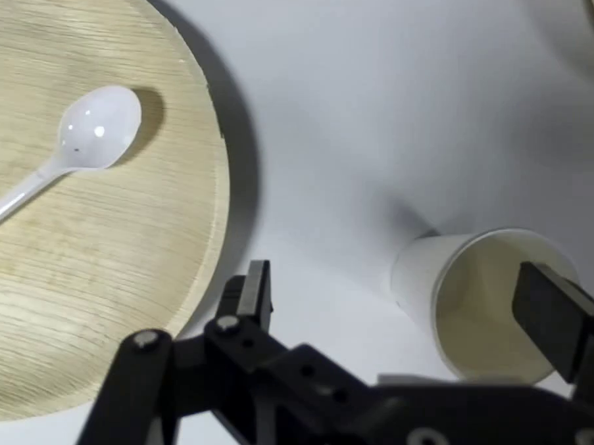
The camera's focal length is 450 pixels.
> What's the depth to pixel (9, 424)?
26.5 centimeters.
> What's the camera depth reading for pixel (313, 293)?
28.6 centimeters.
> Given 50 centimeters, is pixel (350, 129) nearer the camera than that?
Yes.
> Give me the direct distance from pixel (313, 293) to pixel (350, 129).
10.7 centimeters.
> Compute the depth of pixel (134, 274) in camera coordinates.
26.6 centimeters.
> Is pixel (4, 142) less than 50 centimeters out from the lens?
Yes.
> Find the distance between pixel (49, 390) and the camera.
25.4 centimeters.
